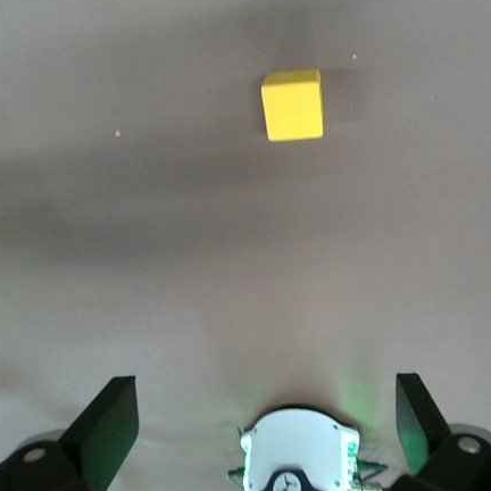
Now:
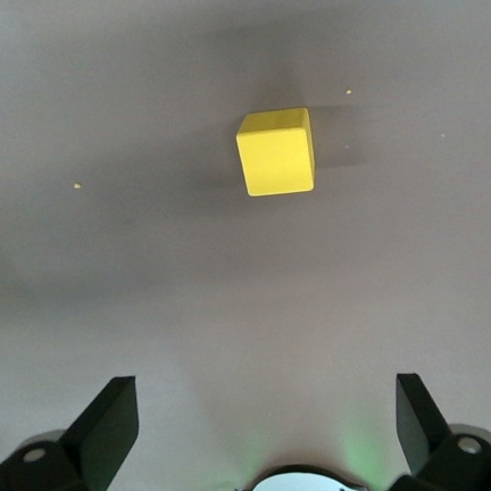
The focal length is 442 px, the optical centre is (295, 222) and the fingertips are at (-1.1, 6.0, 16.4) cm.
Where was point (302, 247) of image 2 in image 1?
[311, 192]
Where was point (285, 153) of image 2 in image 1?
[301, 103]
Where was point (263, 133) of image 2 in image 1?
[283, 85]
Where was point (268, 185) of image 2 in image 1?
[286, 131]
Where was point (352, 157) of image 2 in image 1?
[356, 112]
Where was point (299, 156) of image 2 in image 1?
[312, 105]
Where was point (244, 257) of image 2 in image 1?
[260, 201]
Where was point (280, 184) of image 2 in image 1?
[295, 130]
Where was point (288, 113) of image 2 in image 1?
[303, 72]
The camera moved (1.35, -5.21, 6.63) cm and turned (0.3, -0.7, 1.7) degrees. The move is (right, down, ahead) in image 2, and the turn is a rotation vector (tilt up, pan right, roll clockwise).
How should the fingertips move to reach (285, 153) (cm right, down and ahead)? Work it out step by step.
Match in image 1: (301, 103)
Lens distortion: small
Without the rotation = (301, 103) rotated by (-0.3, 0.7, -1.7) degrees = (303, 105)
Disparity in y = 105 − 153 = -48 px
Pixels from centre = 105 − 222 = -117 px
Depth = (focal length × move down − pixels from centre × move ahead) / disparity = (442 × (-5.21) − (-117) × 6.63) / (-48) = (-2302.82 − (-775.71)) / (-48) = -1527.11 / (-48) = 31.8 cm
Right of the camera = (x − centre x) × depth / focal length = (285 − 295) × 31.8 / 442 = -0.7 cm
Down from the camera = (y − centre y) × depth / focal length = (153 − 222) × 31.8 / 442 = -5.0 cm
From the fingertips = (right, down, depth) − fingertips = (-0.7, -5.0, 31.8) − (-1.1, 6.0, 16.4) = (0.4, -11.0, 15.4) cm
If I closed now, would that point be between the fingertips? no
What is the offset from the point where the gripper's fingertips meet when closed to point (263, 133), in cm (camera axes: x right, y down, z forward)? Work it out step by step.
Match in image 1: (283, 85)
Lens distortion: small
Without the rotation = (283, 85) rotated by (-0.3, 0.7, -1.7) degrees = (284, 88)
Disparity in y = 88 − 133 = -45 px
Pixels from centre = 88 − 222 = -134 px
Depth = (focal length × move down − pixels from centre × move ahead) / disparity = (442 × (-5.21) − (-134) × 6.63) / (-45) = (-2302.82 − (-888.42)) / (-45) = -1414.4 / (-45) = 31.4 cm
Right of the camera = (x − centre x) × depth / focal length = (263 − 295) × 31.4 / 442 = -2.3 cm
Down from the camera = (y − centre y) × depth / focal length = (133 − 222) × 31.4 / 442 = -6.3 cm
From the fingertips = (right, down, depth) − fingertips = (-2.3, -6.3, 31.4) − (-1.1, 6.0, 16.4) = (-1.2, -12.3, 15.0) cm
If I closed now, would that point be between the fingertips? no
